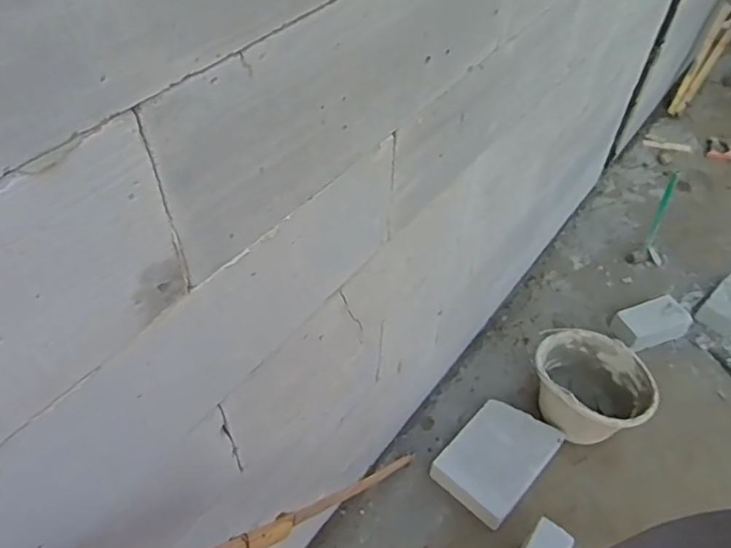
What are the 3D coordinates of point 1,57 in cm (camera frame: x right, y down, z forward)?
(-20.4, -12.1, 31.8)

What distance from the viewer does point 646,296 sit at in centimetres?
197.1

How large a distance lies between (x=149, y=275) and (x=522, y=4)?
2.326 ft

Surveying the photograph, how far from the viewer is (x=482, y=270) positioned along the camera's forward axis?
147.5 cm

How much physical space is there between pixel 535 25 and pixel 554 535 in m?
1.001

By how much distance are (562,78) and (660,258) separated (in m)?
1.077

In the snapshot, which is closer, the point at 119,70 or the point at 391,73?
the point at 119,70

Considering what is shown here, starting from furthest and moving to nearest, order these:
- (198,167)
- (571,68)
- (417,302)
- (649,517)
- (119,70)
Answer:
(649,517), (571,68), (417,302), (198,167), (119,70)

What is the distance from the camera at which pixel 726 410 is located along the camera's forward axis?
1.697m

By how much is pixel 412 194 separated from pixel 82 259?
21.41 inches

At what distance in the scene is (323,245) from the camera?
28.38 inches

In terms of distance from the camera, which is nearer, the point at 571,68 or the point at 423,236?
the point at 423,236

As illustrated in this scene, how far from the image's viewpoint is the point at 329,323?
85.9 centimetres

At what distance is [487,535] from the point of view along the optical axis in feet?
4.668

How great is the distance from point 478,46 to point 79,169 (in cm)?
62.7

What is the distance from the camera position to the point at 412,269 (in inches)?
40.86

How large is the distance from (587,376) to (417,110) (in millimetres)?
1142

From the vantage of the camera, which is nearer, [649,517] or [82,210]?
[82,210]

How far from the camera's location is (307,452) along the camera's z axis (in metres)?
1.057

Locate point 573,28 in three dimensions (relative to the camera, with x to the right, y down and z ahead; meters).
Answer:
(0.406, -0.482, 1.166)

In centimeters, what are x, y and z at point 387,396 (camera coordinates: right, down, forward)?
(4.6, 26.7, 127.6)

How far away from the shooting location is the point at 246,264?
609 mm

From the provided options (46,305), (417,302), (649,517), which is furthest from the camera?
(649,517)
